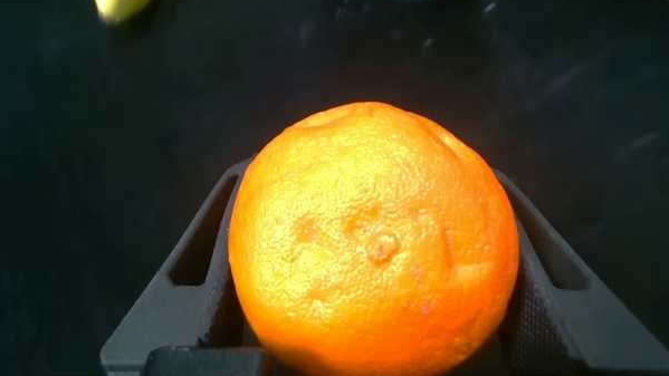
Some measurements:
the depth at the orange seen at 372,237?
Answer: 6.6 centimeters
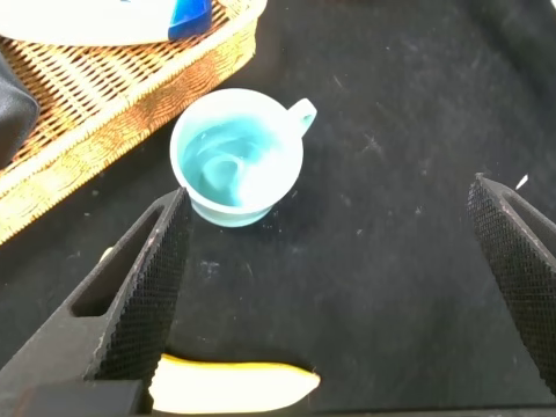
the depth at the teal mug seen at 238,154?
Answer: 31.0 centimeters
